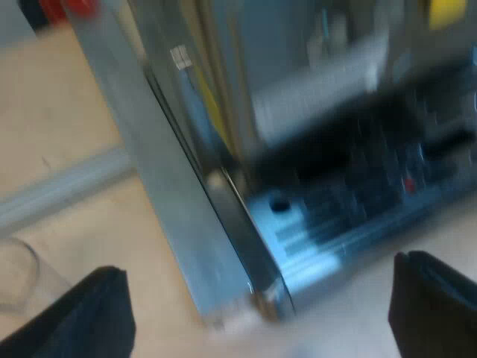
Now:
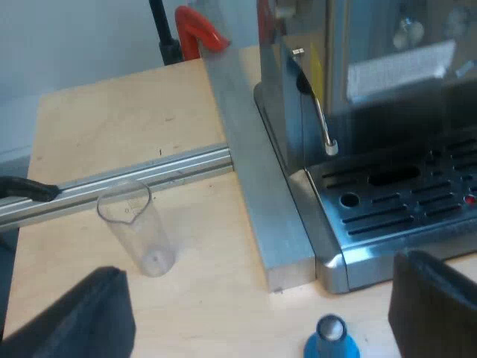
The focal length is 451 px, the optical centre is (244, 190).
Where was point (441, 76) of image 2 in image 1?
[374, 88]
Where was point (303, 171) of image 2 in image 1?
[220, 171]
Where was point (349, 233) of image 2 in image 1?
[286, 248]
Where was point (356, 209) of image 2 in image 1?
[289, 215]
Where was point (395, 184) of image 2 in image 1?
[326, 176]
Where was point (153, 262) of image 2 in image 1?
hidden
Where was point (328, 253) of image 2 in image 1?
[265, 277]
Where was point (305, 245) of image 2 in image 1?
[238, 271]
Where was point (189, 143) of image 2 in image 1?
[79, 147]
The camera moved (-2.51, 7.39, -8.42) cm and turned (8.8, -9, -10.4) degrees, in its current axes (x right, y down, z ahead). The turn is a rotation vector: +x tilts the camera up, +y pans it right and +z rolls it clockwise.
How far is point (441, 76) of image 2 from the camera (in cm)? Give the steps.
Same point in image 1: (374, 88)
Lens distortion: small
Without the rotation = (374, 88) rotated by (-8.8, 9, 10.4) degrees = (462, 187)
Shift in y = 187 − 76 = 111 px
Pixels from centre = 187 − 190 = -3 px
Depth = (focal length × move down − pixels from centre × move ahead) ÷ shift = (451 × 7.39 − (-3) × (-8.42)) ÷ 111 = (3332.89 − 25.26) ÷ 111 = 3307.63 ÷ 111 = 29.8 cm
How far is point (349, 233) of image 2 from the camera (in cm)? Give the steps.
Same point in image 1: (286, 248)
Lens distortion: small
Without the rotation = (286, 248) rotated by (-8.8, 9, 10.4) degrees = (343, 337)
Shift in y = 337 − 233 = 104 px
Pixels from centre = 337 − 190 = 147 px
Depth = (focal length × move down − pixels from centre × move ahead) ÷ shift = (451 × 7.39 − 147 × (-8.42)) ÷ 104 = (3332.89 − (-1237.74)) ÷ 104 = 4570.63 ÷ 104 = 43.9 cm
